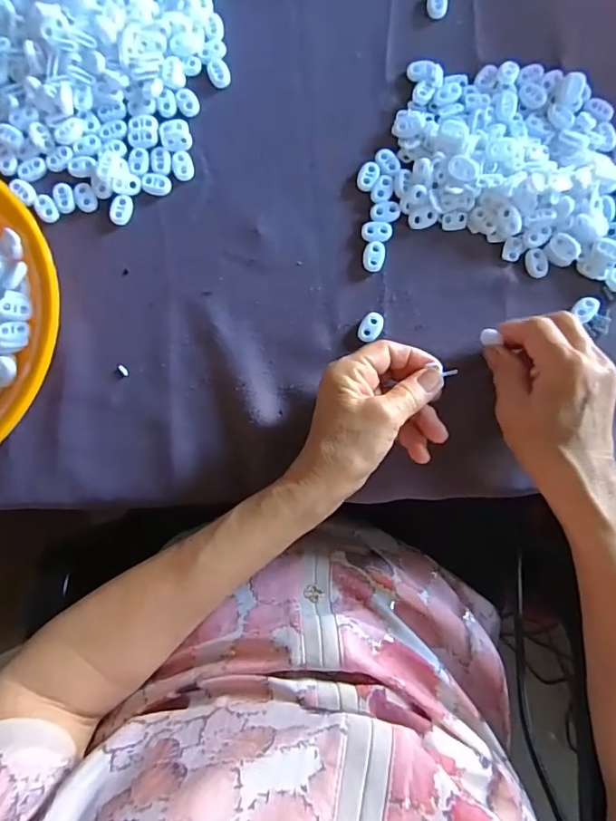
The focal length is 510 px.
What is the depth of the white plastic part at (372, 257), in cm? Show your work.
Edges: (374, 241), (374, 273)
True size ≈ 2.4 cm
Size in the image = 273 - 241 = 32 px
Depth = focal length · true size / size in the image = 510 · 2.4 / 32 = 38.2 cm
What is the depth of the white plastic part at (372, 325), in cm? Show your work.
Edges: (370, 312), (370, 342)
True size ≈ 2.2 cm
Size in the image = 342 - 312 = 30 px
Depth = focal length · true size / size in the image = 510 · 2.2 / 30 = 37.4 cm
